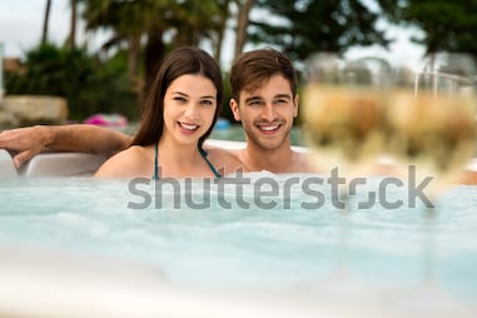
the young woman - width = 0.37 m
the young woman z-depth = 3.00 m
